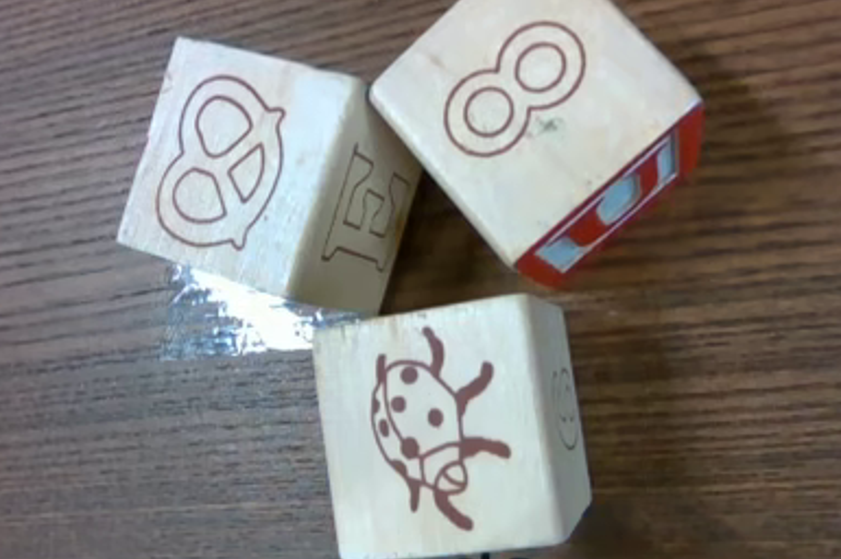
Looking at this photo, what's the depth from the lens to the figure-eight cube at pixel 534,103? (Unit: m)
0.085 m

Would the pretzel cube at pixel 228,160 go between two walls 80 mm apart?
yes

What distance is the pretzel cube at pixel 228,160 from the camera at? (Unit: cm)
9.4 cm

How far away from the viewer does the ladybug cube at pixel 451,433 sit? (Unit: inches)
3.3 in

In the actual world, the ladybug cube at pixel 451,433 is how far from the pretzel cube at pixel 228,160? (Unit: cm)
4.7 cm

